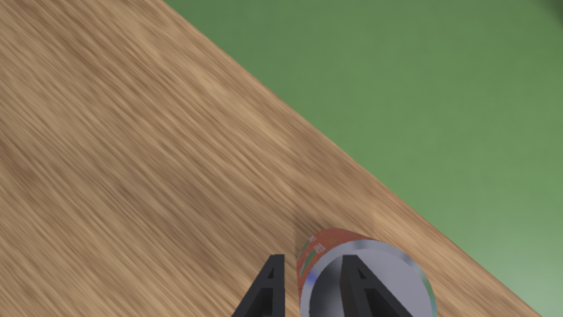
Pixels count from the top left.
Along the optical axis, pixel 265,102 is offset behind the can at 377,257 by 141 millimetres.
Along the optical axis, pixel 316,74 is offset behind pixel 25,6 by 749 millimetres.
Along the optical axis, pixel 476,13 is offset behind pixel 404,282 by 930 millimetres.
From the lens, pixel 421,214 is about 997 millimetres away.
